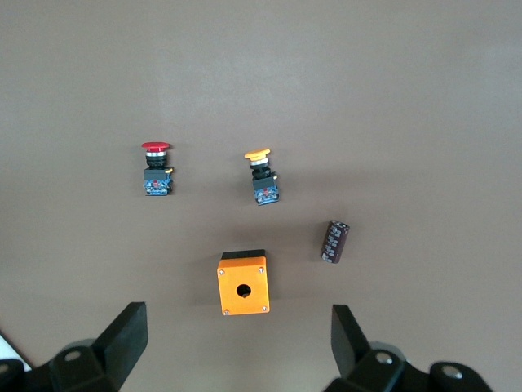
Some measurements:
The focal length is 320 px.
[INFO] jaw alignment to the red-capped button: 14.5 centimeters left / 9.8 centimeters up
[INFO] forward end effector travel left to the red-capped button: 30.4 centimeters
